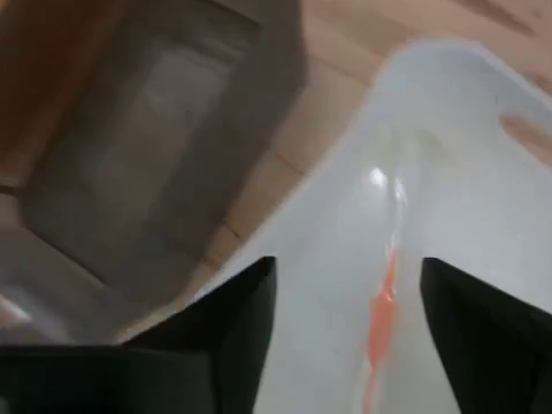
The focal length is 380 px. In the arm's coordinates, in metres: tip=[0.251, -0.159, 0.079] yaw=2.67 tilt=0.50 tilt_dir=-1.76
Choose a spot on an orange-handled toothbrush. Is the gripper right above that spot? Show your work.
Orange-handled toothbrush: pixel (381, 322)
Where the gripper would land: (360, 263)
Error right in the image ≈ 0.011 m
Error up in the image ≈ -0.030 m
Image right, in the arm's axes = (cos(yaw), sin(yaw)) = (cos(2.67), sin(2.67)) = (-0.891, 0.454)
Image up, in the arm's axes = (-sin(yaw), cos(yaw)) = (-0.454, -0.891)
Move = error right × image right + error up × image up = 0.011 × (-0.891, 0.454) + (-0.030) × (-0.454, -0.891) = (0.004, 0.032) m
New position = tip + move = (0.251, -0.159) + (0.004, 0.032) = (0.255, -0.127) m
Distance to move = √(0.004² + 0.032²) = 0.032 m
Lined up (within 0.02 m)? 0.032 ≥ 0.02, so no
